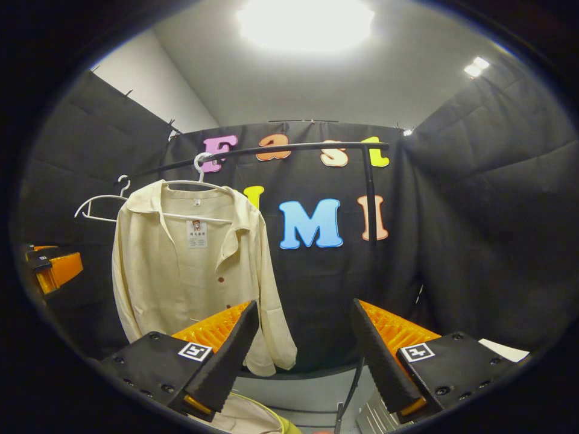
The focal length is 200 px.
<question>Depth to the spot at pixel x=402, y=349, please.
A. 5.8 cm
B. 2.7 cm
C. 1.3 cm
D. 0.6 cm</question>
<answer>A</answer>
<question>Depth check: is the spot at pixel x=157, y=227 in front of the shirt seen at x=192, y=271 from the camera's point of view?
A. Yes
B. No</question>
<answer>A</answer>
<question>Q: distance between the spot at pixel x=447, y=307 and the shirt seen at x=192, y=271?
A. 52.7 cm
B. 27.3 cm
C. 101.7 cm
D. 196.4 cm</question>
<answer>C</answer>
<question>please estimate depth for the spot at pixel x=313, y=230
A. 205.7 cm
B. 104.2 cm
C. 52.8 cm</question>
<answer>B</answer>
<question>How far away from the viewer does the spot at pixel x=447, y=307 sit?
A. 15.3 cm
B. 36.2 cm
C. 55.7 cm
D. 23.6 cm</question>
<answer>C</answer>
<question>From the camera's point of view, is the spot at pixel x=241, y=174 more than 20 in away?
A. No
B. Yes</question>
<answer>B</answer>
